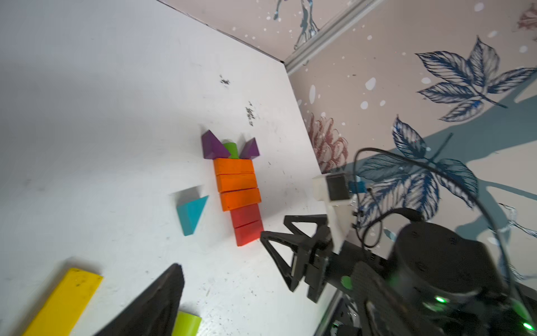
the green cylinder located at 187,322 horizontal side vs hand: left
fingertip closer (the teal triangle located at 191,210 or the red block located at 249,232): the teal triangle
fingertip-to-purple triangle located at 215,151 lateral offset: left: 9.0 centimetres
wrist frame vert delta from the tool axis to the green cylinder located at 187,322: down: 18.0 centimetres
the green cylinder located at 187,322 ahead of fingertips along the approach axis: 6.3 centimetres
